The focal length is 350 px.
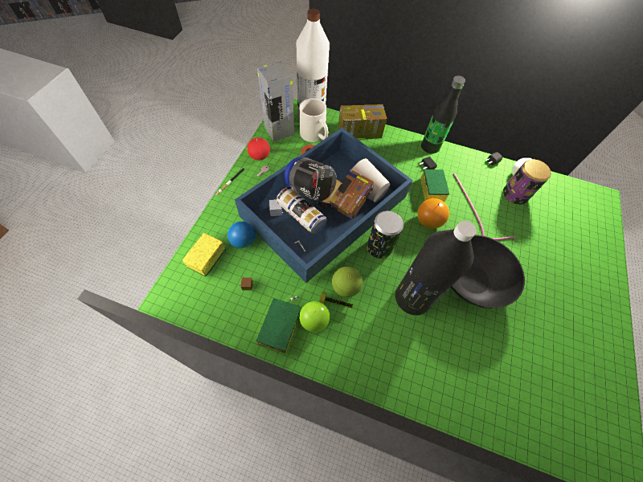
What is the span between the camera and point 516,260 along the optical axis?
0.817 m

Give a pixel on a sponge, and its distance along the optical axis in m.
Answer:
(204, 255), 0.808 m

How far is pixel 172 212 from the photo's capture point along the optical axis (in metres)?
1.789

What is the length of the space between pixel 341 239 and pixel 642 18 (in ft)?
3.274

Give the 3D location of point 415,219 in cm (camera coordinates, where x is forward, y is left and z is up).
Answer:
(93.4, -25.5, 5.8)

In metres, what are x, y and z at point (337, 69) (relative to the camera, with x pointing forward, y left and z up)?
(1.344, -0.061, 0.668)

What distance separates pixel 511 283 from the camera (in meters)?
0.815

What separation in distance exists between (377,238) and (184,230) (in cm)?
125.0

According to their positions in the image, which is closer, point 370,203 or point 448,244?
point 448,244

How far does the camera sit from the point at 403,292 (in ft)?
2.493

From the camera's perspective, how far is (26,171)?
73.95 inches

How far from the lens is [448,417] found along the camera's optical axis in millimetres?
697

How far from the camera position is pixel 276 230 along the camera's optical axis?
0.895 m

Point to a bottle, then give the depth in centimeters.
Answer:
[443, 118], 94.5 centimeters

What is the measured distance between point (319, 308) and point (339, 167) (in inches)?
17.95

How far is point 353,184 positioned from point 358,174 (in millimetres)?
29

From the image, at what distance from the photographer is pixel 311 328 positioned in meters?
0.730

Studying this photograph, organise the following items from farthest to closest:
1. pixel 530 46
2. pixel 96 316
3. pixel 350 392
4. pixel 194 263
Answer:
pixel 96 316, pixel 530 46, pixel 194 263, pixel 350 392

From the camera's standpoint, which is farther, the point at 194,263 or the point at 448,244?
the point at 194,263
